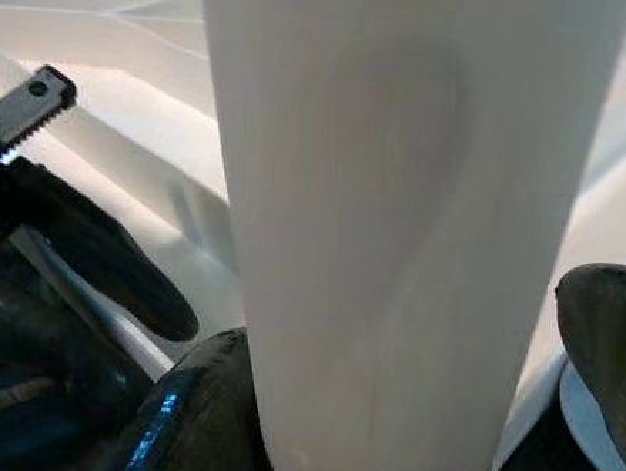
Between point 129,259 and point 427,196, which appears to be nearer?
point 427,196

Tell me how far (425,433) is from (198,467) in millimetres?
26

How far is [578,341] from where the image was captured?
85mm

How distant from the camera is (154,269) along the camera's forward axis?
0.19 meters

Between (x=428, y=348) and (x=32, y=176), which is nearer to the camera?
(x=428, y=348)

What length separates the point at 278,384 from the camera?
6.6 centimetres

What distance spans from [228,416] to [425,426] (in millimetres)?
24

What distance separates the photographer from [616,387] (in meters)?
0.07

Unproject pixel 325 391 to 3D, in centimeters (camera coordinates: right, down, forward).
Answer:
(0.2, 1.7, 6.3)

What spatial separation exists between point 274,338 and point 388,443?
0.060 ft

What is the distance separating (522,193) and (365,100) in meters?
0.02

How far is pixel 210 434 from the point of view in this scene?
0.07m

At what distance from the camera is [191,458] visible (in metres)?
0.06

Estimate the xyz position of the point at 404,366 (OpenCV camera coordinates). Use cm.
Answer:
(1.0, 1.4, 6.0)

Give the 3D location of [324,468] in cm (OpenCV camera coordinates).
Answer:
(0.1, 2.8, 6.8)

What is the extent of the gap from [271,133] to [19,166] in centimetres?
15.9

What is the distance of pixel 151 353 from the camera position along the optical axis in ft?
0.59

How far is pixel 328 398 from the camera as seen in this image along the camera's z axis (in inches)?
2.49

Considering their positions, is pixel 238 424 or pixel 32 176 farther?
pixel 32 176

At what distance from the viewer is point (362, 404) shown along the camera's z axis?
63mm

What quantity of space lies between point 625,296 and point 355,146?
49mm
